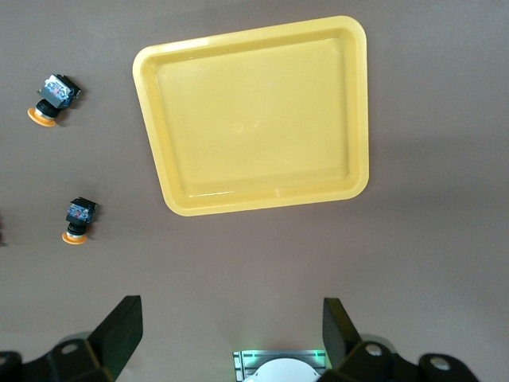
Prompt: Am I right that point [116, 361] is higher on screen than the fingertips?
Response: No.

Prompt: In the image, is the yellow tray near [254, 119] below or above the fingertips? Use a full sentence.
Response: The yellow tray near [254, 119] appears above the fingertips in the image.

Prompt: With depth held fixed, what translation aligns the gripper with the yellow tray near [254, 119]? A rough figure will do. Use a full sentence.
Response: To center the yellow tray on the tool axis, the gripper moves 1 centimetre right and 14 centimetres up.

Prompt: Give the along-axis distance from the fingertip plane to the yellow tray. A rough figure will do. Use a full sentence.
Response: The approach-axis offset between the TCP and the yellow tray is 34 centimetres.

